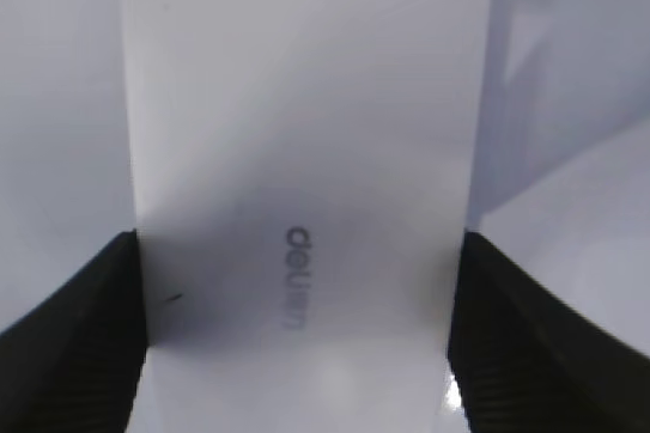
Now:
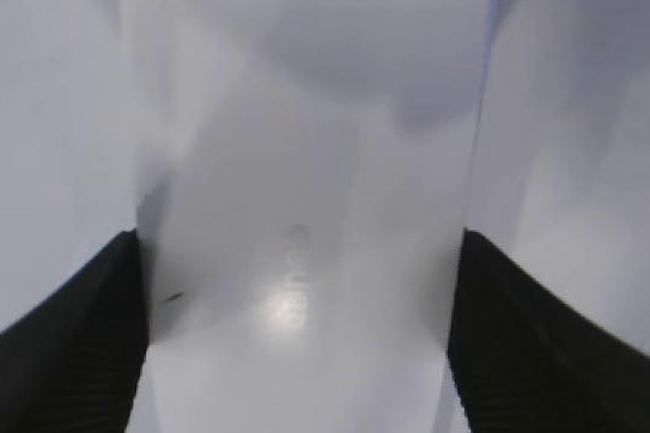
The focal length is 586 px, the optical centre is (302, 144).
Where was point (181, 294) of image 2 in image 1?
moved
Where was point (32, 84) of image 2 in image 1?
out of view
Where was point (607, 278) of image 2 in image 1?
out of view
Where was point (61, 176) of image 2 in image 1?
out of view
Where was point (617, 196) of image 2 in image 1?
out of view
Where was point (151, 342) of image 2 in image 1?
moved
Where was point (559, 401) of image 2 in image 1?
on the gripper
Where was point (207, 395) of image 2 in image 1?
out of view
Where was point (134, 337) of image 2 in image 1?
on the gripper
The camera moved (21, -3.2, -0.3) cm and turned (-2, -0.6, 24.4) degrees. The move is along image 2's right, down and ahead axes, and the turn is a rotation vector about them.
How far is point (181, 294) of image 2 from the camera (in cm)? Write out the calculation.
Same point in image 1: it moved, so can't triangulate
Depth by eye: about 11.3 cm
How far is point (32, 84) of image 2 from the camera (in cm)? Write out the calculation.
Same point in image 1: out of view, so can't triangulate
Depth by eye: about 12.9 cm
